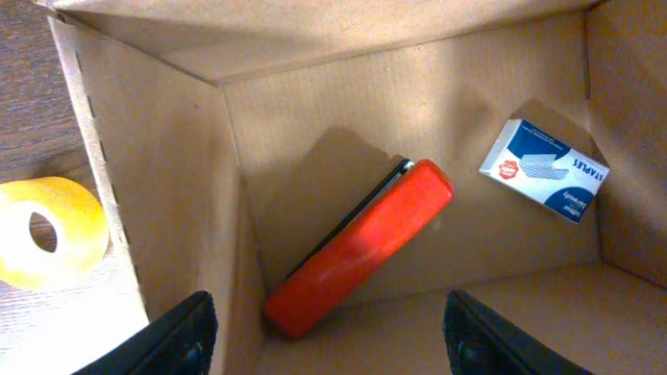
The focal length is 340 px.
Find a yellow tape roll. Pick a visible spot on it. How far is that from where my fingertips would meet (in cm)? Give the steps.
Where the fingertips would meet: pixel (331, 308), depth ≈ 9.5 cm
Yellow tape roll: pixel (35, 270), depth ≈ 16.8 cm
Ahead = object depth - fingertip depth = 16.8 - 9.5 = 7.3 cm
Right of the fingertips ≈ -14.9 cm
Down from the fingertips ≈ 0.7 cm
Total distance = √(ahead² + right² + down²) = √(7.3² + (-14.9)² + 0.7²) = 16.6 cm
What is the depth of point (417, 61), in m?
0.171
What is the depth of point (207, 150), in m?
0.144
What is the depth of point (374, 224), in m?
0.142
